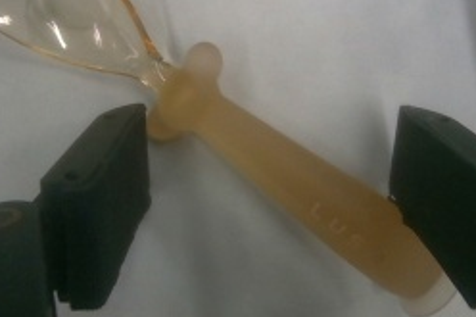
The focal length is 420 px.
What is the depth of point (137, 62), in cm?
10.5
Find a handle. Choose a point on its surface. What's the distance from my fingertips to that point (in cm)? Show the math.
Where the fingertips would meet: pixel (264, 128), depth ≈ 11.2 cm
Handle: pixel (352, 218), depth ≈ 9.7 cm
Ahead = object depth - fingertip depth = 9.7 - 11.2 = -1.5 cm
Right of the fingertips ≈ 1.9 cm
Down from the fingertips ≈ 2.0 cm
Total distance = √(ahead² + right² + down²) = √((-1.5)² + 1.9² + 2.0²) = 3.1 cm
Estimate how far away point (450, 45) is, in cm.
11.2
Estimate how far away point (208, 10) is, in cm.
10.8
